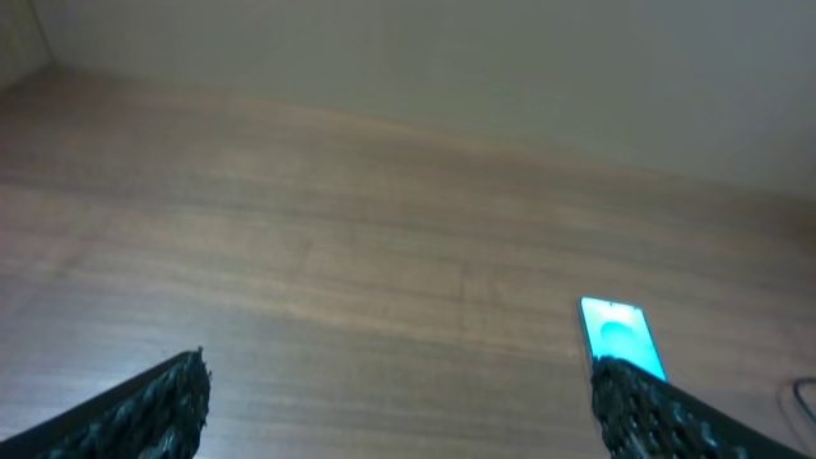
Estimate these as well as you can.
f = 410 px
Is the phone beyond where the jaws end up after a 4.3 inches advance along their pointing direction? (Y/N)
Y
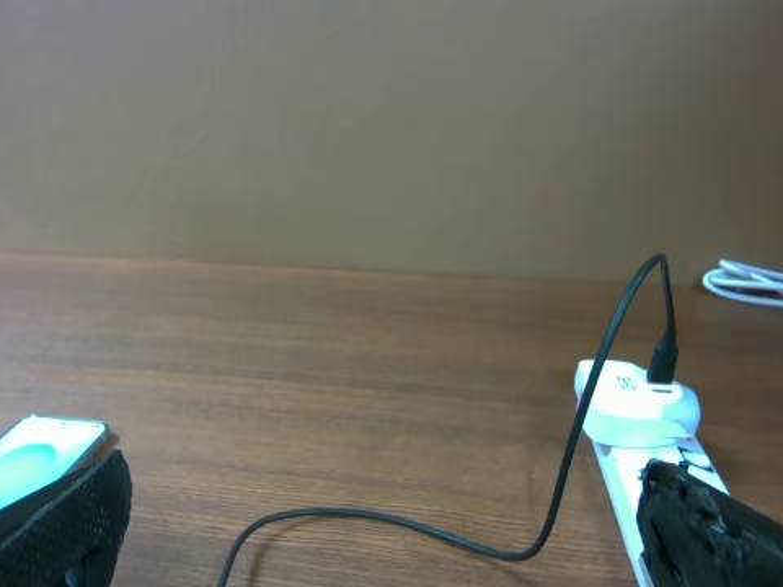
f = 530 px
Is the phone beyond where the jaws end up after a 4.6 inches advance along their pointing direction? (Y/N)
Y
